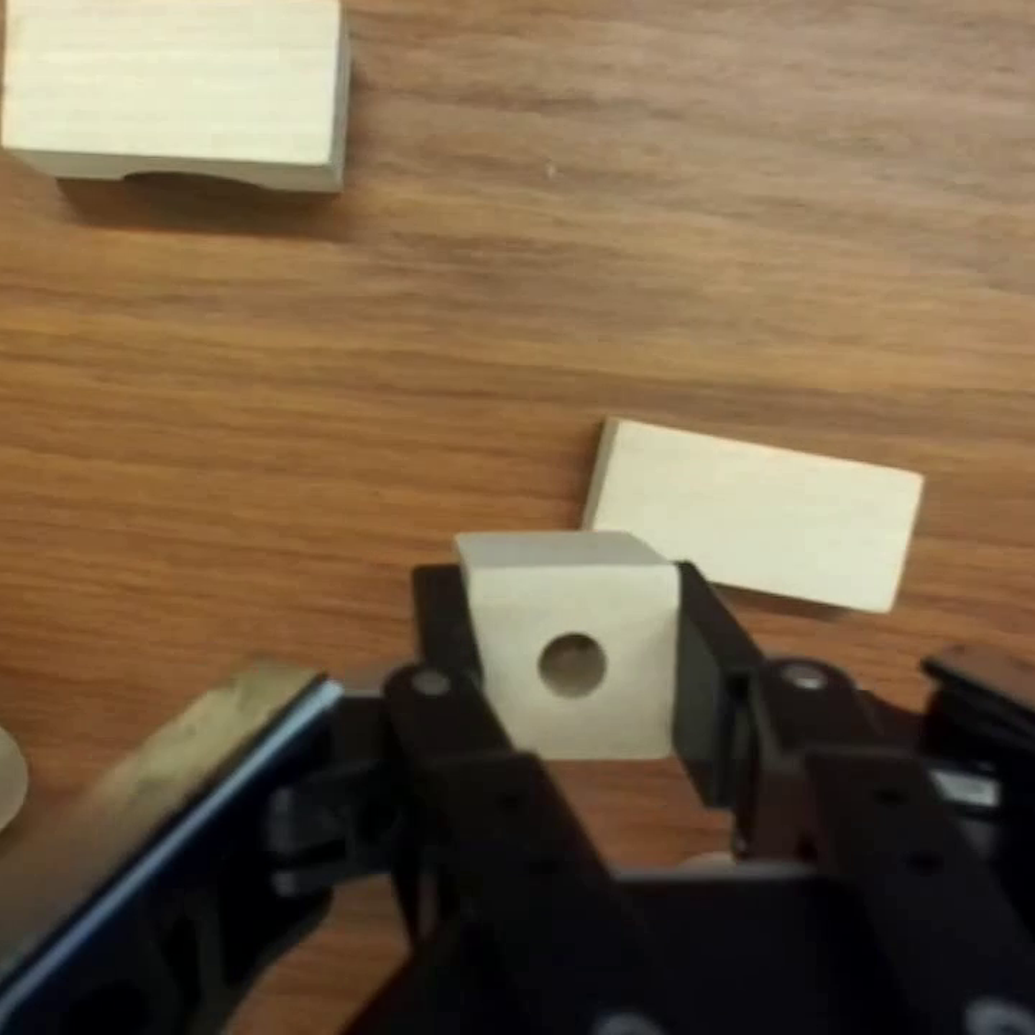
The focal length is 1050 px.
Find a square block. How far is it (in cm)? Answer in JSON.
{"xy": [151, 84], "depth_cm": 19.8}
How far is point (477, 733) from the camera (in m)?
0.113
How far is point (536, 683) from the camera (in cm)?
15.9
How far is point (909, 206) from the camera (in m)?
0.216
